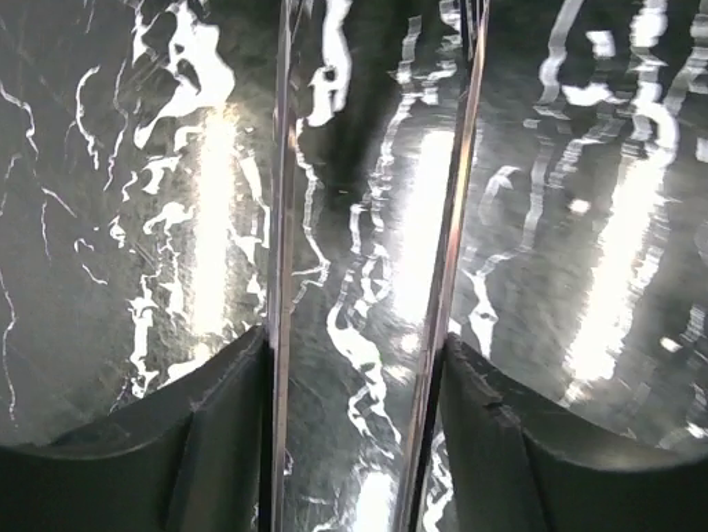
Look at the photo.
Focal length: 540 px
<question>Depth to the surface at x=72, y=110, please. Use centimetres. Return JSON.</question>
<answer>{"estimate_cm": 22.1}</answer>
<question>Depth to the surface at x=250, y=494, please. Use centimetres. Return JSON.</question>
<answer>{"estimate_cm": 11.3}</answer>
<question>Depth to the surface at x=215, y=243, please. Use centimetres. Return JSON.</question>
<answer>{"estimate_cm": 24.0}</answer>
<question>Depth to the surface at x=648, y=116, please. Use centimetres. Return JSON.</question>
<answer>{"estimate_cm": 22.9}</answer>
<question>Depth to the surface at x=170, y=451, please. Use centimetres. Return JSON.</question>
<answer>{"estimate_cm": 6.7}</answer>
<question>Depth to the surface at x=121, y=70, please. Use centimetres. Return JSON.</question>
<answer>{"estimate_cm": 21.7}</answer>
